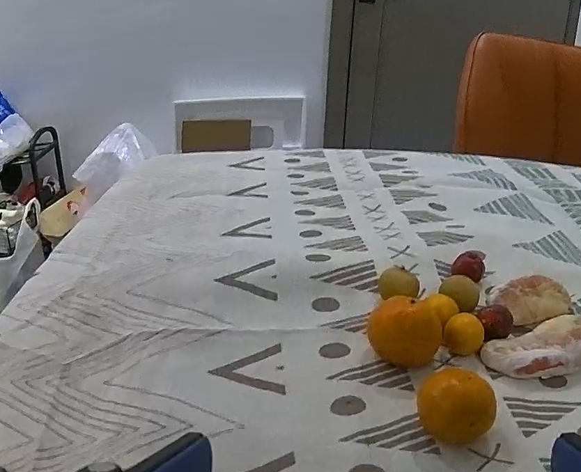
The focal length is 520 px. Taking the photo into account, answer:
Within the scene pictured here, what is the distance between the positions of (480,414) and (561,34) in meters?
1.872

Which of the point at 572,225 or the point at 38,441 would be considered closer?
the point at 38,441

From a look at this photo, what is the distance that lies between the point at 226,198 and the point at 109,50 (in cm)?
148.0

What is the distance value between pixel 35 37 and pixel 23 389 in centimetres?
180.6

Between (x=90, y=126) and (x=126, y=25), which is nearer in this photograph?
(x=126, y=25)

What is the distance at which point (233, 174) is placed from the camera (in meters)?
0.560

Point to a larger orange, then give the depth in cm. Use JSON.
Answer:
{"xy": [405, 330], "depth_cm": 27.5}

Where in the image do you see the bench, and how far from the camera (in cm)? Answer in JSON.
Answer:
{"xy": [111, 281], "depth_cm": 36.5}

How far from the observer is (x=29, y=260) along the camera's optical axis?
5.289 feet

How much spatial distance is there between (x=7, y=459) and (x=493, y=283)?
1.118ft

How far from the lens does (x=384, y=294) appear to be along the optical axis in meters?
0.334

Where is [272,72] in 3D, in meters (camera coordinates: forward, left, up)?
(1.745, 0.076, 0.568)

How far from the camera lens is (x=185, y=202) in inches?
19.49

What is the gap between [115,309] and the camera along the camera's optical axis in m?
0.336

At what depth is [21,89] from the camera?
68.33 inches

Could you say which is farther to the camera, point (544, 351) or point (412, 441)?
point (544, 351)

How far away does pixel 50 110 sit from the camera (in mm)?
1775

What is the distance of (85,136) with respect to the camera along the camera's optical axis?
1.823 meters

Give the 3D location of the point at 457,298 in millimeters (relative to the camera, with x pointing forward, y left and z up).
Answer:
(323, -108, -40)
